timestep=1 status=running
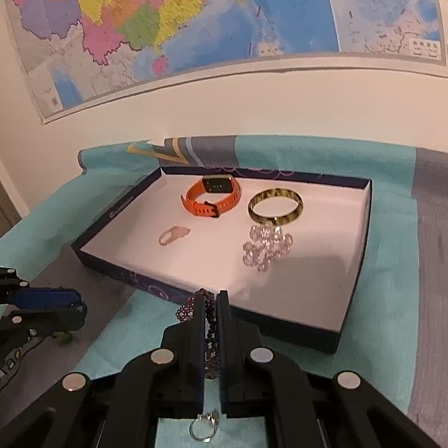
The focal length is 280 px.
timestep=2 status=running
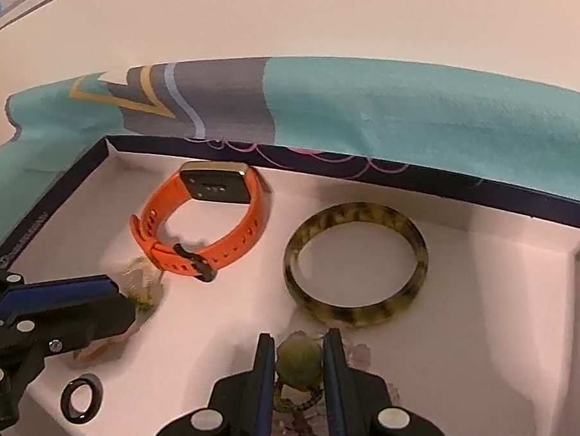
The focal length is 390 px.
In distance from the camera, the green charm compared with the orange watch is closer.
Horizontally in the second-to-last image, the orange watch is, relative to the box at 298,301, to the left.
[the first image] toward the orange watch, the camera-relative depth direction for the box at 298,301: farther
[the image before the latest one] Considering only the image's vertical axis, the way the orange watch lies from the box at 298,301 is up.
